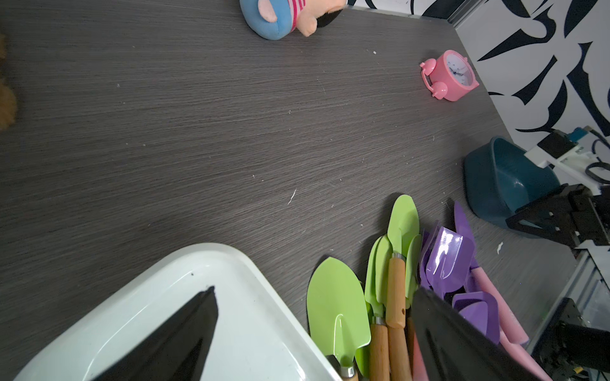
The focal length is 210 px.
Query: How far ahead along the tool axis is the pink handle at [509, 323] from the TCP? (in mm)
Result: ~133 mm
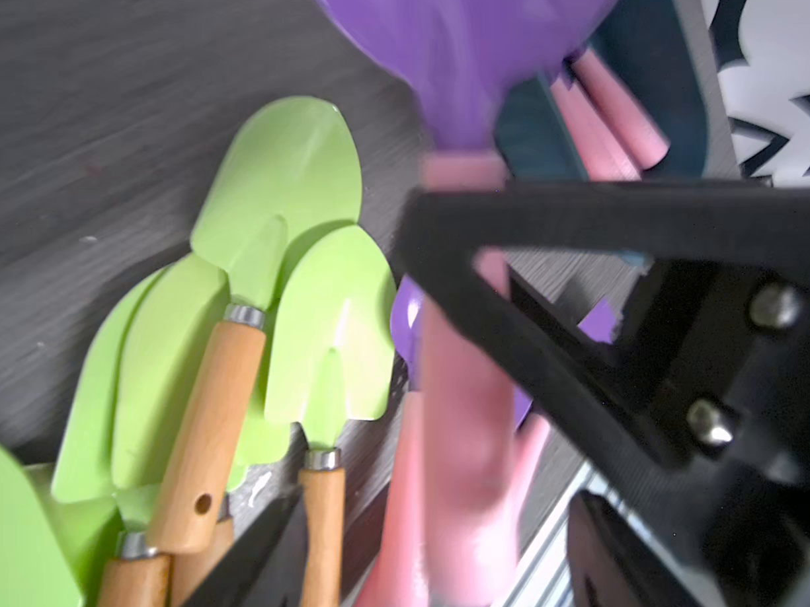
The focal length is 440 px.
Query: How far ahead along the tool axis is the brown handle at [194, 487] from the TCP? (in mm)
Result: ~48 mm
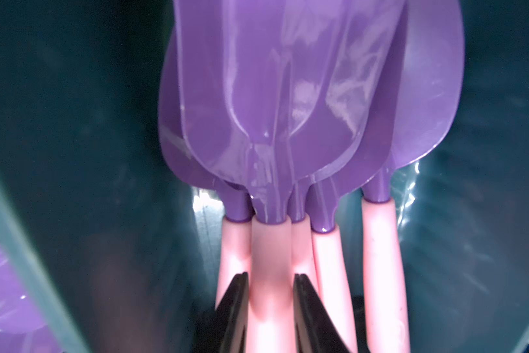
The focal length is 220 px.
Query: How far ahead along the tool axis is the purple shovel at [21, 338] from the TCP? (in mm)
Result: ~7 mm
